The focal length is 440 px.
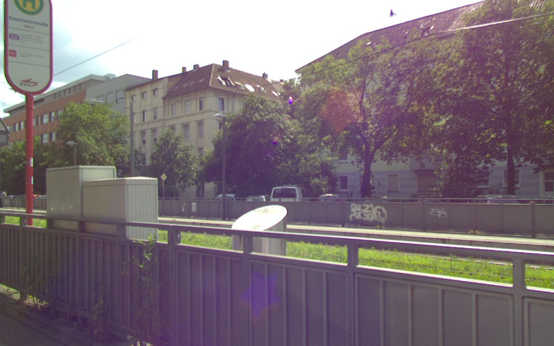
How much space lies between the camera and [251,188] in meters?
36.1

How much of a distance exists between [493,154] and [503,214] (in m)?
15.9

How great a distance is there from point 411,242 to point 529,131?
1388 centimetres

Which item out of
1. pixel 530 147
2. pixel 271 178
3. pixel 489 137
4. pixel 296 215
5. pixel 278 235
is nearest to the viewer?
pixel 278 235

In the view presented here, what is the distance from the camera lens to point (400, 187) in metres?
41.3

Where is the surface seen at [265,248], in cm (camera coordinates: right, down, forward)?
(-31, 195, 1176)

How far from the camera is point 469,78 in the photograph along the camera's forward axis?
23.3 metres

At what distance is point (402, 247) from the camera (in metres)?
11.4

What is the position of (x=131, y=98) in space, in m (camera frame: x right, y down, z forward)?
(-23.90, -11.92, 71.44)

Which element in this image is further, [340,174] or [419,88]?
[340,174]

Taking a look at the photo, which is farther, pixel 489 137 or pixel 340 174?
pixel 340 174

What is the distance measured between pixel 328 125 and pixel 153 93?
49119 millimetres

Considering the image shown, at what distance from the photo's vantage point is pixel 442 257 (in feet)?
32.5

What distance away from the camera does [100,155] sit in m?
45.5

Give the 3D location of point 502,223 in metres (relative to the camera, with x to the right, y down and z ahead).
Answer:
(6.06, 1.33, 12.27)

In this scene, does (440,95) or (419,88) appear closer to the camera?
(440,95)

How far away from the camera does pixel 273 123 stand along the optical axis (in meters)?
32.4

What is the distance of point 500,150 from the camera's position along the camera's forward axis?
875 inches

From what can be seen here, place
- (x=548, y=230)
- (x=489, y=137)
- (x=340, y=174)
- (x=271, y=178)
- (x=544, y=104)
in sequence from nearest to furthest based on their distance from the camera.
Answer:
(x=548, y=230) < (x=544, y=104) < (x=489, y=137) < (x=271, y=178) < (x=340, y=174)

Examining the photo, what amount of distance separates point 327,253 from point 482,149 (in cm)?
1462

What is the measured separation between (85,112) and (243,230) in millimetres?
43255

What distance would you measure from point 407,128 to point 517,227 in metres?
15.9

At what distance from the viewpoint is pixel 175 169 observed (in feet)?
120
